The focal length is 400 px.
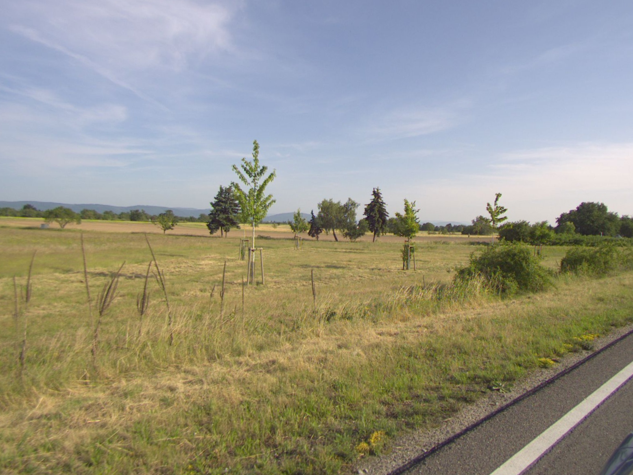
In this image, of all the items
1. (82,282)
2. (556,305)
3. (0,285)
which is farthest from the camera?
(82,282)

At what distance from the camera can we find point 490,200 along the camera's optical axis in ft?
99.5

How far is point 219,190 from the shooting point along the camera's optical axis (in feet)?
254

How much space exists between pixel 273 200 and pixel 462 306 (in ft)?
29.7

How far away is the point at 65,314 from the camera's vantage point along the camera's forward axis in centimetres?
1044

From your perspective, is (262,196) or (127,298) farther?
(262,196)

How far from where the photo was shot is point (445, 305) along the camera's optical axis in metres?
11.4

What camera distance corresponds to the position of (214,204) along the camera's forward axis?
7716 cm

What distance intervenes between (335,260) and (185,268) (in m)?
10.5

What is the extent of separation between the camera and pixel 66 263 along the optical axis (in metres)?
20.4

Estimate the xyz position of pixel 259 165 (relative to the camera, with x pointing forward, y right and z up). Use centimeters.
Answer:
(1651, -231, 282)

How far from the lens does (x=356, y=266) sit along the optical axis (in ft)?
81.5

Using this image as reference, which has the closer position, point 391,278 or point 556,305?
point 556,305

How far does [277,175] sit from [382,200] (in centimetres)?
5660

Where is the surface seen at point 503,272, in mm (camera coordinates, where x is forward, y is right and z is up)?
(15626, 7254, -1304)

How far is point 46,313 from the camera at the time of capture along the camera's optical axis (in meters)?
10.4

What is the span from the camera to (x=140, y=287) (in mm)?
14329

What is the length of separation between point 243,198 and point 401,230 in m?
11.1

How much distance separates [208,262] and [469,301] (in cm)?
1729

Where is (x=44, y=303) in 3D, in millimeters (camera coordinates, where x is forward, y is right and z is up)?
(11318, -7557, -1769)

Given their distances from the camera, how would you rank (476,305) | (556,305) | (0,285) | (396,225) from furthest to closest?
(396,225) → (0,285) → (476,305) → (556,305)

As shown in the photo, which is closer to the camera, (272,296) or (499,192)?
(272,296)

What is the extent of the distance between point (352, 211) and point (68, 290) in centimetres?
5855
